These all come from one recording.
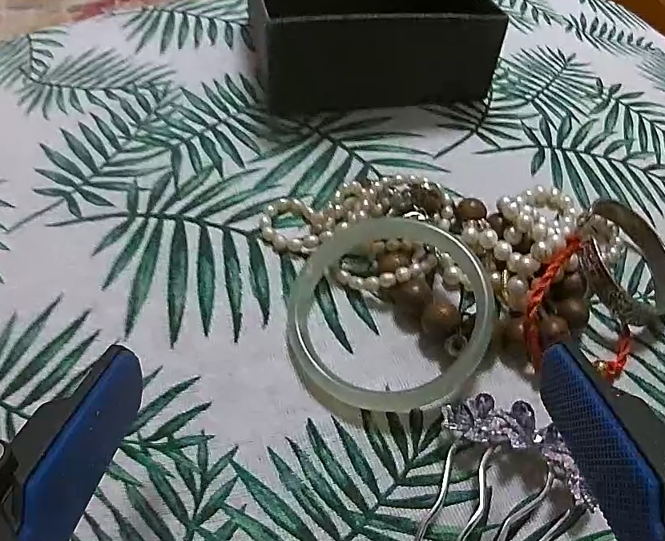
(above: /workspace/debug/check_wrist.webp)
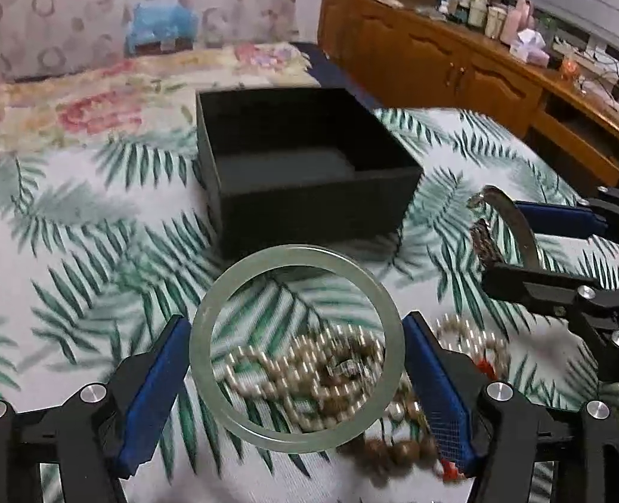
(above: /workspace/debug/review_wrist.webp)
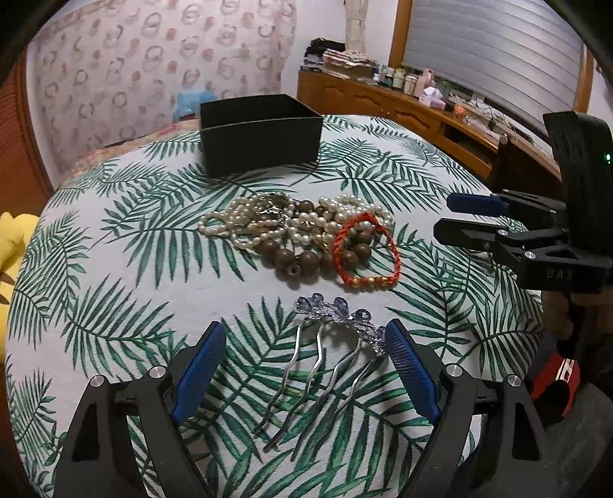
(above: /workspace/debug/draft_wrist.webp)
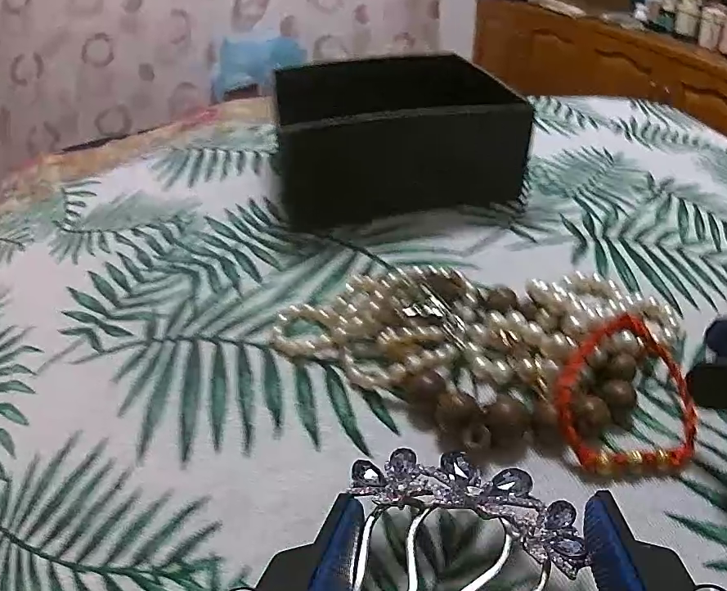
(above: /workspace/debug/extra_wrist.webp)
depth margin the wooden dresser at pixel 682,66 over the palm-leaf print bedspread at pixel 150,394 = 95.7 cm
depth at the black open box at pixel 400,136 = 23.0 cm
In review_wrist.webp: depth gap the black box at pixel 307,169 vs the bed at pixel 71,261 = 9.3 cm
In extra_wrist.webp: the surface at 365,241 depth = 24.5 cm
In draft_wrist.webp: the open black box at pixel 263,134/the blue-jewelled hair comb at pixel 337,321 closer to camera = The blue-jewelled hair comb
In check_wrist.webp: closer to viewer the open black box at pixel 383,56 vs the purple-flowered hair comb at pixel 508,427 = The purple-flowered hair comb
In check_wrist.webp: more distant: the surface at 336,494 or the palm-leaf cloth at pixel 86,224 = The palm-leaf cloth at pixel 86,224
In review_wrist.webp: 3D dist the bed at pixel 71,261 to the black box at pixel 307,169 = 19.3 cm
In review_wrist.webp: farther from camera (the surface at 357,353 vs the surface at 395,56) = The surface at 395,56
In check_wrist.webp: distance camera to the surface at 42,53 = 28.6 cm
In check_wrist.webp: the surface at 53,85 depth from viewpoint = 26.1 cm
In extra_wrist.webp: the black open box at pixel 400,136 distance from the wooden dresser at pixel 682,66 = 139.3 cm
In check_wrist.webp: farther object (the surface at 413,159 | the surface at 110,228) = The surface at 413,159
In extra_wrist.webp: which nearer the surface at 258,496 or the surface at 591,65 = The surface at 258,496
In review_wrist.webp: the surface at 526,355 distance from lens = 20.5 cm
